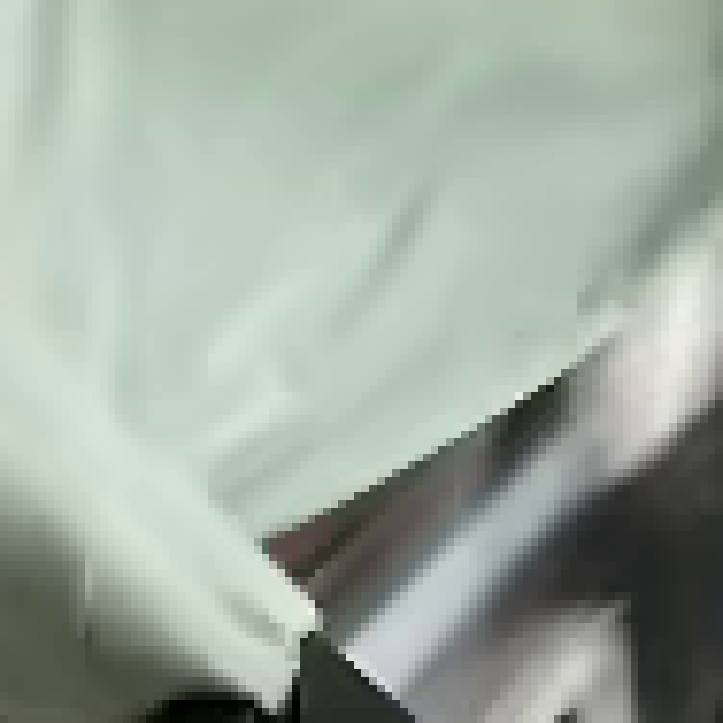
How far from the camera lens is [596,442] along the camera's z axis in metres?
0.956

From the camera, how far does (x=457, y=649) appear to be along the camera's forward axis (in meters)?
0.817

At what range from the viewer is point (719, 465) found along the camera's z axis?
119.1 cm

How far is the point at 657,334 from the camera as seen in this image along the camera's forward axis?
0.987 m

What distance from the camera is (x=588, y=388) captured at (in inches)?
37.11

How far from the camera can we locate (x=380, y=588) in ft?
2.468

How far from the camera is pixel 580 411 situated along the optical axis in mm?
941

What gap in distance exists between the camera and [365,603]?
2.426 feet

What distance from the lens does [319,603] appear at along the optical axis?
0.711m
